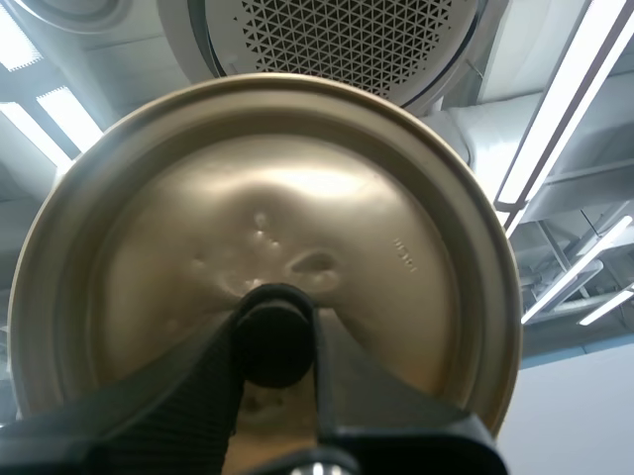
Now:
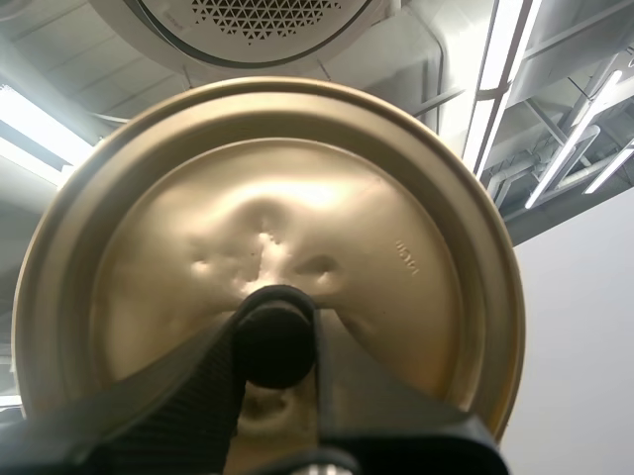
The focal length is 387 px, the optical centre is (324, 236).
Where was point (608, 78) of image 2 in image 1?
[619, 220]
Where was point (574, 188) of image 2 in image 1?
[569, 316]
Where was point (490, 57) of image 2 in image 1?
[514, 174]
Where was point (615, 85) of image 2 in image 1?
[625, 228]
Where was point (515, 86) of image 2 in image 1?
[531, 206]
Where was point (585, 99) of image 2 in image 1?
[594, 234]
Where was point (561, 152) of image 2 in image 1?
[562, 278]
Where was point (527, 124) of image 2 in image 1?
[535, 243]
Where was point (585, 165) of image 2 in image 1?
[584, 296]
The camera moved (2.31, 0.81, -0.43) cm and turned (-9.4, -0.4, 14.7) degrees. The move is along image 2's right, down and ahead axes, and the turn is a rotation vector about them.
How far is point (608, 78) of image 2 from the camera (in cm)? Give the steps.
Match in image 1: (619, 220)
Lens distortion: small
Without the rotation = (619, 220) rotated by (9.4, 0.4, -14.7) degrees = (612, 77)
Shift in x = 612 - 608 = 4 px, too small to triangulate
Depth by eye ≈ 309.0 cm
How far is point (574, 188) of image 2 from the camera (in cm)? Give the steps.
Match in image 1: (569, 316)
Lens distortion: small
Without the rotation = (569, 316) rotated by (9.4, 0.4, -14.7) degrees = (575, 188)
Shift in x = 575 - 574 = 1 px, too small to triangulate
Depth by eye ≈ 545.7 cm
